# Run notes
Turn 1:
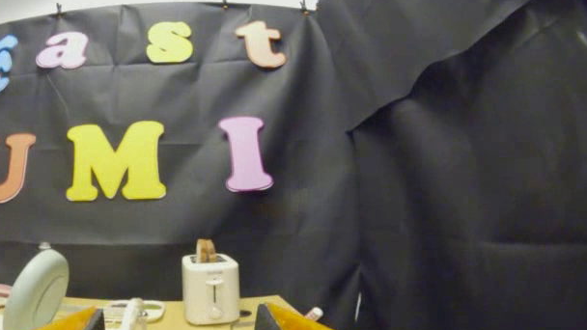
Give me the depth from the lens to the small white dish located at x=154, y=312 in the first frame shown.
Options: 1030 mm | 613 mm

613 mm

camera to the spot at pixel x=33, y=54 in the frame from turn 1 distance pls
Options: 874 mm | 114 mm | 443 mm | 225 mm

874 mm

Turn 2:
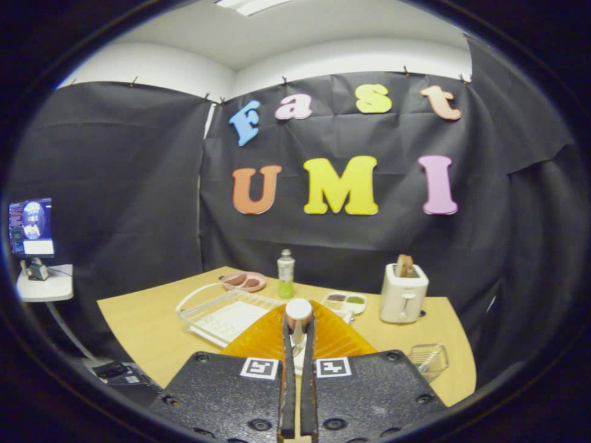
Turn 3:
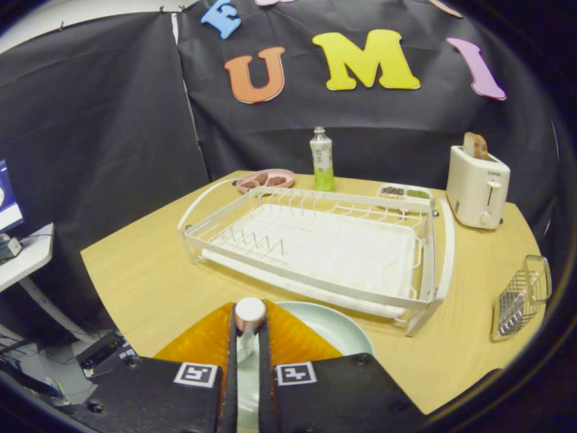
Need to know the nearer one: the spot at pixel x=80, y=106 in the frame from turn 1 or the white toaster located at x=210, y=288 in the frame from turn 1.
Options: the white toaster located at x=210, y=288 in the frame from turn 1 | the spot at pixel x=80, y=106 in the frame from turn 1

the white toaster located at x=210, y=288 in the frame from turn 1

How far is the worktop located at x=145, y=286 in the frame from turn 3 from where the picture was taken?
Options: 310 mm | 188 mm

310 mm

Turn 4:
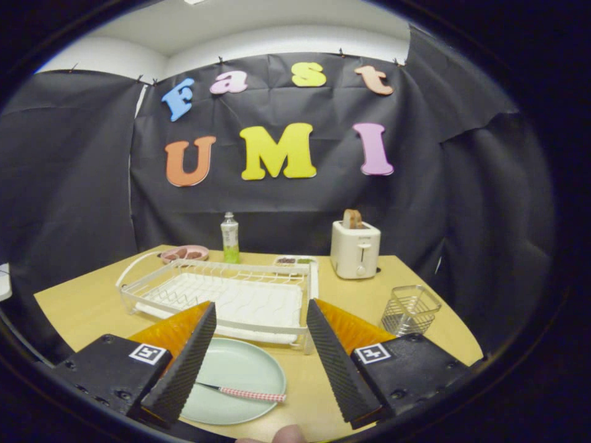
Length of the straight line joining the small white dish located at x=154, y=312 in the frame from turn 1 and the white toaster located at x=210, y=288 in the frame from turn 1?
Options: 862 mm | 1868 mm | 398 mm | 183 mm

183 mm

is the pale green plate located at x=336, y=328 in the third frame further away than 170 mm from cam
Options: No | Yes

Yes

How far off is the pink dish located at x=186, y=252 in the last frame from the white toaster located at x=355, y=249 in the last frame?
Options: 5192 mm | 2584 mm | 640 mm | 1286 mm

640 mm

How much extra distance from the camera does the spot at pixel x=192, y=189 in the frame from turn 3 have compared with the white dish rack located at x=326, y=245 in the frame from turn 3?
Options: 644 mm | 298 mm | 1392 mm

644 mm

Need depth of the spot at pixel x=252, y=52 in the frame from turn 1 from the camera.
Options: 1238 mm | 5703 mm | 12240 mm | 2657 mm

1238 mm

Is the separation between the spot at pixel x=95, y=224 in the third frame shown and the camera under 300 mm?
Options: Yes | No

No

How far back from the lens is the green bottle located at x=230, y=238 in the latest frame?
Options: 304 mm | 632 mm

632 mm

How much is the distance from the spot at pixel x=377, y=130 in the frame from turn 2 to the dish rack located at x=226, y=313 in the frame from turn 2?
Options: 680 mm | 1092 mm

1092 mm

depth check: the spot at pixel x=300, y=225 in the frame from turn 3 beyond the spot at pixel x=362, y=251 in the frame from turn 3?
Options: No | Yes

Yes

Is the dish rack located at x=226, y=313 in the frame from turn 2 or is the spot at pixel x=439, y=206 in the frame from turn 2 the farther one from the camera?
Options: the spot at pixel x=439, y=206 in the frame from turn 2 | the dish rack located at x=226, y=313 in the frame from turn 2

the spot at pixel x=439, y=206 in the frame from turn 2

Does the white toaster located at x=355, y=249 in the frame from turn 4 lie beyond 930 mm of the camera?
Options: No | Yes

No

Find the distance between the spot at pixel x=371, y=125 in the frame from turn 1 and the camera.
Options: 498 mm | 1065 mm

1065 mm

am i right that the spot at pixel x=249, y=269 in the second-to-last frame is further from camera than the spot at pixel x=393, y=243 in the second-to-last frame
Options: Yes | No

No

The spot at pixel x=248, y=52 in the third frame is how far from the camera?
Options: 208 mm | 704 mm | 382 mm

704 mm

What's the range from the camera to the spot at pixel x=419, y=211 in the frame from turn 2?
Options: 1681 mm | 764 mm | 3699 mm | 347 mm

764 mm

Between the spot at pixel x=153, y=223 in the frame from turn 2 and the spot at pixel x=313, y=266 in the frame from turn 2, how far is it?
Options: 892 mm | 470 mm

892 mm

